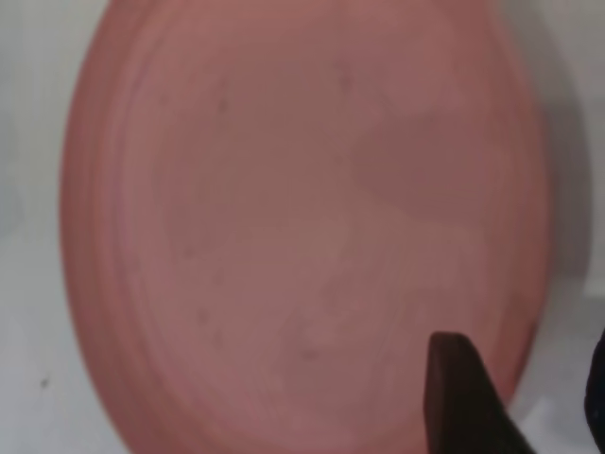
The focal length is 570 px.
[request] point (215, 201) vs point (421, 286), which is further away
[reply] point (215, 201)
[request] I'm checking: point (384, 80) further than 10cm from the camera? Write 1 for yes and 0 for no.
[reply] 1
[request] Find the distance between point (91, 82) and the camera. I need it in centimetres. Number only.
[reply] 26
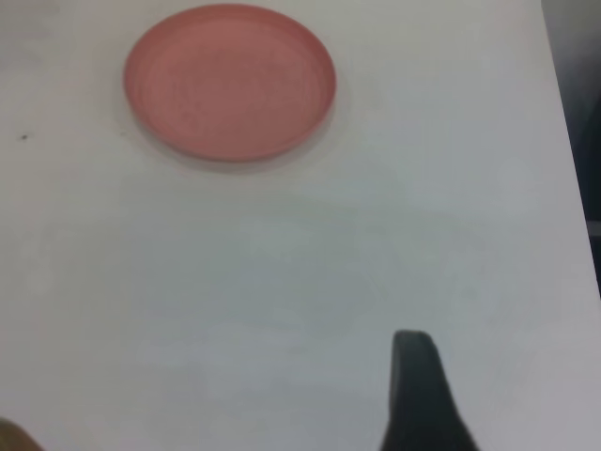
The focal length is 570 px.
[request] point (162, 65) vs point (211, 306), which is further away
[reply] point (162, 65)
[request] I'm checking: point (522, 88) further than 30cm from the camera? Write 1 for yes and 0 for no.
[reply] 1
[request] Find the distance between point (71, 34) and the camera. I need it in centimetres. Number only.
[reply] 60
